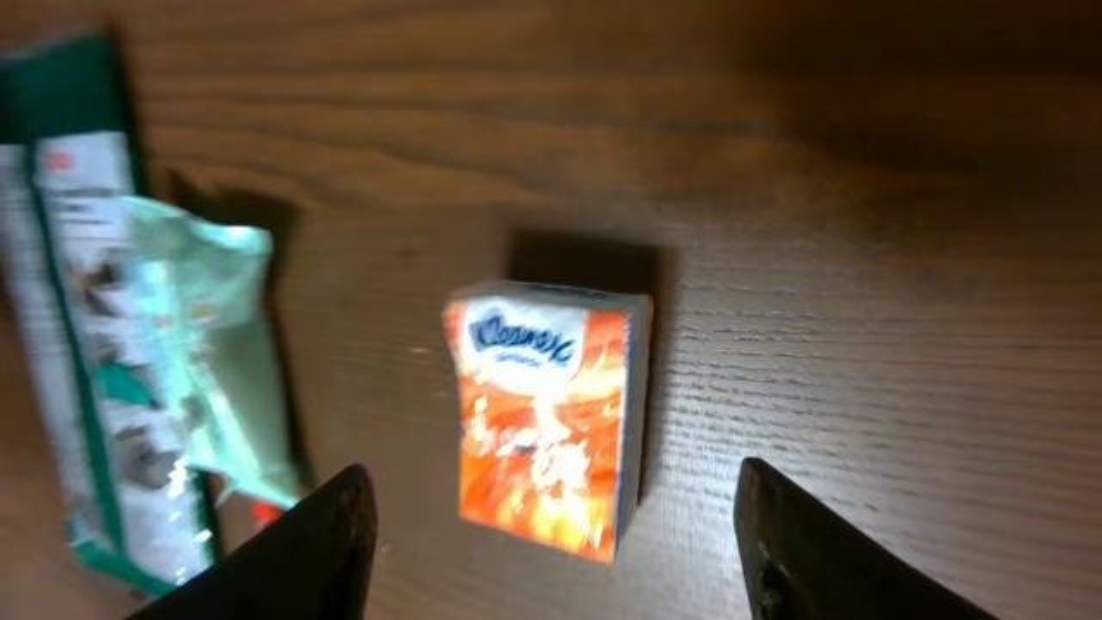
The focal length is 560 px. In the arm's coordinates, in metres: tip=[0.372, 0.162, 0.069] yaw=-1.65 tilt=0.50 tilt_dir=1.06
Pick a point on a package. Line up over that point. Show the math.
Package: pixel (548, 343)
Going straight down, the gripper lands at: (641, 402)
Error right in the picture ≈ -0.022 m
Error up in the picture ≈ 0.014 m
Picture right, in the arm's axes = (cos(yaw), sin(yaw)) = (cos(-1.65), sin(-1.65)) = (-0.079, -0.997)
Picture up, in the arm's axes = (-sin(yaw), cos(yaw)) = (0.997, -0.079)
Move = error right × picture right + error up × picture up = -0.022 × (-0.079, -0.997) + 0.014 × (0.997, -0.079) = (0.016, 0.021) m
Target = tip + move = (0.372, 0.162) + (0.016, 0.021) = (0.388, 0.183) m
Length of the move = √(0.016² + 0.021²) = 0.026 m
Lined up before moving (within 0.02 m)? 0.026 ≥ 0.02, so no
